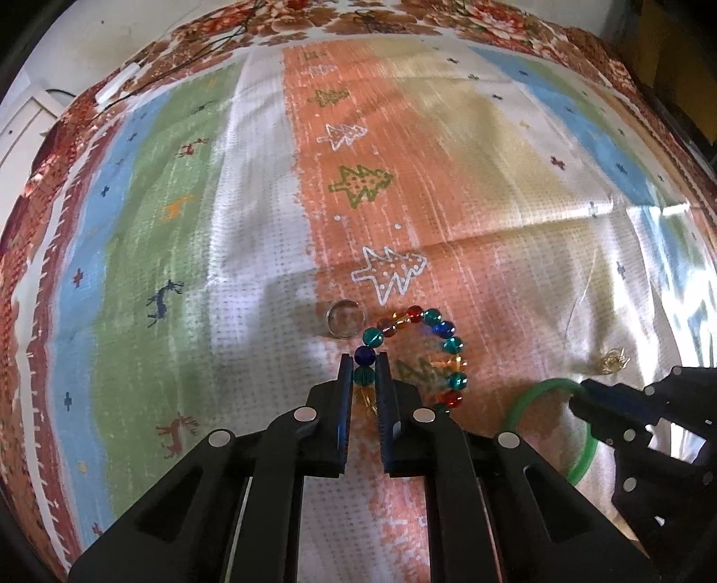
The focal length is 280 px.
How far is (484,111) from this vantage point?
21.4cm

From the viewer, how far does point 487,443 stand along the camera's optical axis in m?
0.067

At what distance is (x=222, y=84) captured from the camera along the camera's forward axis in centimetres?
24.9

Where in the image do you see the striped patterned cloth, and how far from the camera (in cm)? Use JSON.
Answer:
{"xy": [251, 189], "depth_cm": 17.5}

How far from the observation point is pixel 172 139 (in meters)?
0.208

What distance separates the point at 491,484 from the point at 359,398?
0.257 ft

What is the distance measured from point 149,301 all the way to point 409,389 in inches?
6.64

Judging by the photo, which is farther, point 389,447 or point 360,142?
point 360,142

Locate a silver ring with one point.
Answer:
(343, 319)

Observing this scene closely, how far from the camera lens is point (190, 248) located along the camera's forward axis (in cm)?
15.6

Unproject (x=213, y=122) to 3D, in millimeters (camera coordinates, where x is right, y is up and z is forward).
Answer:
(-156, 181, 213)

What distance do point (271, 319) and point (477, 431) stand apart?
12.3 cm

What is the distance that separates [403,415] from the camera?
0.080 meters

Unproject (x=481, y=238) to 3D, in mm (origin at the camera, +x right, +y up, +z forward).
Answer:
(74, 36, 159)

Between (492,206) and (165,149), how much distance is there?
31.4 cm

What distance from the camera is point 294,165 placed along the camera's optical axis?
7.22 inches

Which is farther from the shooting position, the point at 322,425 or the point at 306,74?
the point at 306,74

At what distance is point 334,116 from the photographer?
0.207 meters

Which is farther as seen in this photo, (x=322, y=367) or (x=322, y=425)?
(x=322, y=367)
